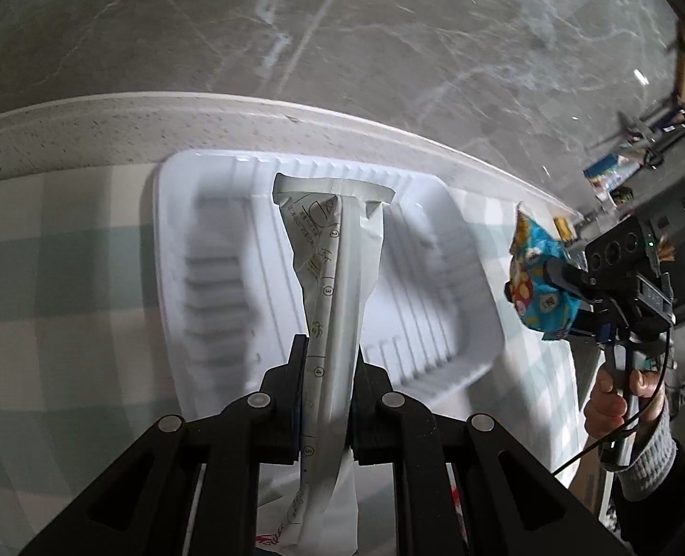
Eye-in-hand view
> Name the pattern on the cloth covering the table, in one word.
Checkered
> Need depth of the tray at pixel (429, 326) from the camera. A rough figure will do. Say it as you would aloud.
Twenty-seven centimetres.
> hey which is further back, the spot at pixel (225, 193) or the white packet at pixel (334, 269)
The spot at pixel (225, 193).
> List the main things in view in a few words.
White tray, white packet, blue packet, checkered cloth, black grippers, a hand
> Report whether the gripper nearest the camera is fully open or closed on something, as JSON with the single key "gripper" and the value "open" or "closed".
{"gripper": "closed"}
